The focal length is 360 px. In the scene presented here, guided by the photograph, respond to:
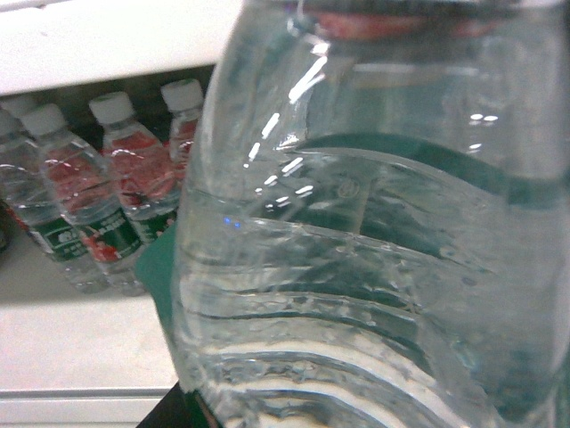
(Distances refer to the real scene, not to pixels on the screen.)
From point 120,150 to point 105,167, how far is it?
0.044 m

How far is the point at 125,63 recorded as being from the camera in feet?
0.474

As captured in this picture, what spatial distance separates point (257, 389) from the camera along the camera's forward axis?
0.287ft

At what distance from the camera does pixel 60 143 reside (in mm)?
330

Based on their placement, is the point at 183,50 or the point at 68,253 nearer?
the point at 183,50

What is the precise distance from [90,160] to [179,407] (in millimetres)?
342

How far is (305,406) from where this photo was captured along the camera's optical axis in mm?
93

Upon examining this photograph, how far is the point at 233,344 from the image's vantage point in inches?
3.08

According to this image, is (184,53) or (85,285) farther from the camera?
(85,285)

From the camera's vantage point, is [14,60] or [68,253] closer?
[14,60]

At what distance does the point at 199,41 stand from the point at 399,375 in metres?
0.136

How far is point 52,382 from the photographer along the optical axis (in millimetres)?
356

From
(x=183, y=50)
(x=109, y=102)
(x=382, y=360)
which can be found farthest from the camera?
(x=109, y=102)

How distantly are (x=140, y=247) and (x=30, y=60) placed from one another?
11.16 inches

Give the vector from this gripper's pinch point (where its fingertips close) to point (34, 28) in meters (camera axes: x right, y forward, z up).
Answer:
(-0.111, 0.039, 0.101)

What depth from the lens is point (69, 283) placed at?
0.475 metres

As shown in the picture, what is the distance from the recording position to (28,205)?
1.214ft

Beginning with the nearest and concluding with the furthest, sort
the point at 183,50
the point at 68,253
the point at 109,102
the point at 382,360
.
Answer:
1. the point at 382,360
2. the point at 183,50
3. the point at 109,102
4. the point at 68,253

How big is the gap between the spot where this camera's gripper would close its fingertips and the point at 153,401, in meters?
0.298

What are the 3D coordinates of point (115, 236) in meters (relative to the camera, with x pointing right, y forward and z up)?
(-0.187, 0.377, -0.014)

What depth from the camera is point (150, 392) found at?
0.333 m

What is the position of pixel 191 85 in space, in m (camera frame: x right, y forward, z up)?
(-0.083, 0.295, 0.116)

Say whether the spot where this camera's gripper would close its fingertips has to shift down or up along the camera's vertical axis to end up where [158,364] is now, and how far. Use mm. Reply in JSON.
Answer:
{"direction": "down", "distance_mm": 116}

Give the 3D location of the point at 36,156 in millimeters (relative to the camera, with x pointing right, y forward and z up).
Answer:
(-259, 358, 69)

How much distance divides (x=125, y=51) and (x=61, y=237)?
32.5 cm

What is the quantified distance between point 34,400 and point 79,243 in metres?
0.162
